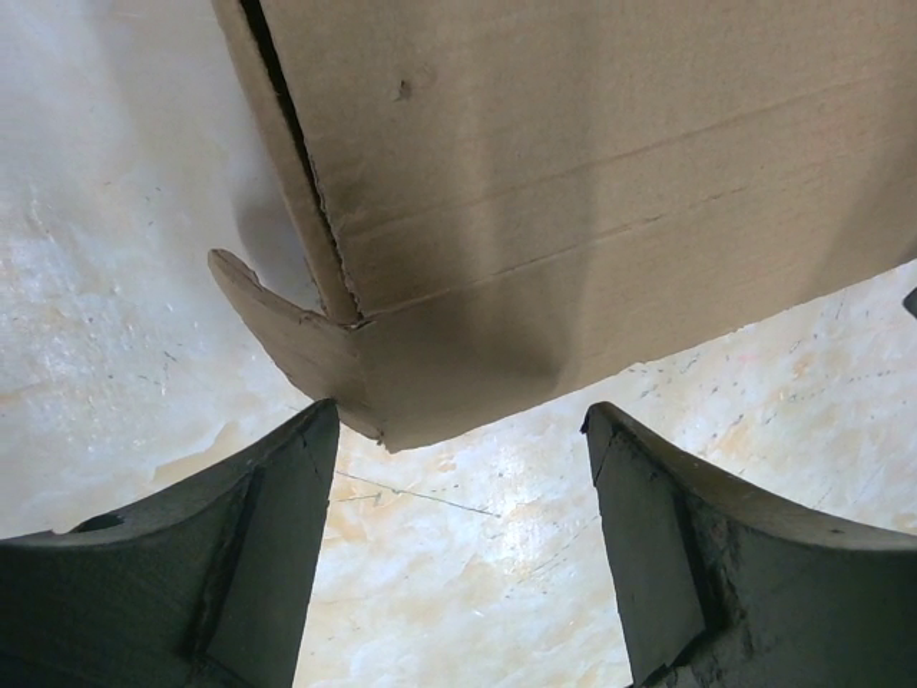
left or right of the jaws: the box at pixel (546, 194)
right
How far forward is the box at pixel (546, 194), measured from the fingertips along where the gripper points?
0.016 meters
